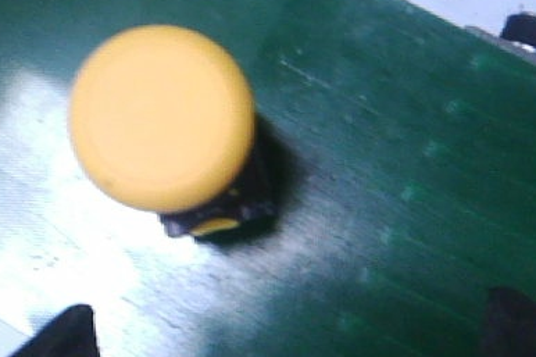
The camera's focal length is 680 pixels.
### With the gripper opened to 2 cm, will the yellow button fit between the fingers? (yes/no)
no

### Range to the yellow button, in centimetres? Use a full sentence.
The z-distance from the camera to the yellow button is 13.8 cm.

